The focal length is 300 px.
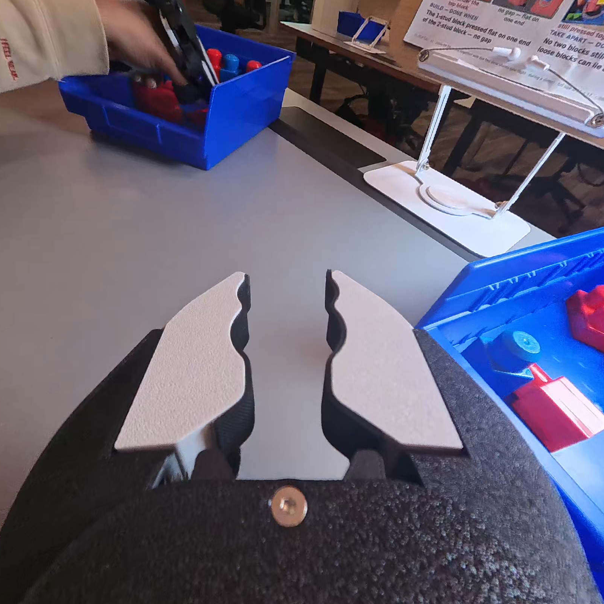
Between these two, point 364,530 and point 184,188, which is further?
point 184,188

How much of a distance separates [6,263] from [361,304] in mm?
300

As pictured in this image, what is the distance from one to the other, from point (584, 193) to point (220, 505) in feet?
12.271

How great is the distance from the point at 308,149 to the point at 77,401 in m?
0.476

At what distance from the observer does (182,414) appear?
2.67 inches

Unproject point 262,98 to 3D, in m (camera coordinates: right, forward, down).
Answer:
(-0.061, 0.450, -0.312)

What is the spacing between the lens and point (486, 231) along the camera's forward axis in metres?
0.427

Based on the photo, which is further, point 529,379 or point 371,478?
point 529,379

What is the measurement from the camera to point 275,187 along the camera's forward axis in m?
0.404

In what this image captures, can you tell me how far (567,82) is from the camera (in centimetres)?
29.0

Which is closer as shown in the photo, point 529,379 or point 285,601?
point 285,601

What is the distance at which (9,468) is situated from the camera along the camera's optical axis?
159 mm

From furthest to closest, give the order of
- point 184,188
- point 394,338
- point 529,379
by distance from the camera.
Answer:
point 184,188, point 529,379, point 394,338

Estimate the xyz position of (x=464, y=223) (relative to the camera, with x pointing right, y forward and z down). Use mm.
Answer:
(227, 432, -112)

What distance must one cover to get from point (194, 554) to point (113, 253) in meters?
0.288

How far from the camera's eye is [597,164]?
123.1 cm

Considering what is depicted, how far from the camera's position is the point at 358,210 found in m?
0.407

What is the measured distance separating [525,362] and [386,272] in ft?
0.505

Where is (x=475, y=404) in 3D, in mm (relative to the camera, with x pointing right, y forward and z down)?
(40, 73, 24)

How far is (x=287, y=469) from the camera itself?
0.189 m

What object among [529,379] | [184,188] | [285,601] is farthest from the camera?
[184,188]

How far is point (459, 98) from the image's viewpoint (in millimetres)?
1650

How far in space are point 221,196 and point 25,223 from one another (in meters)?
0.194
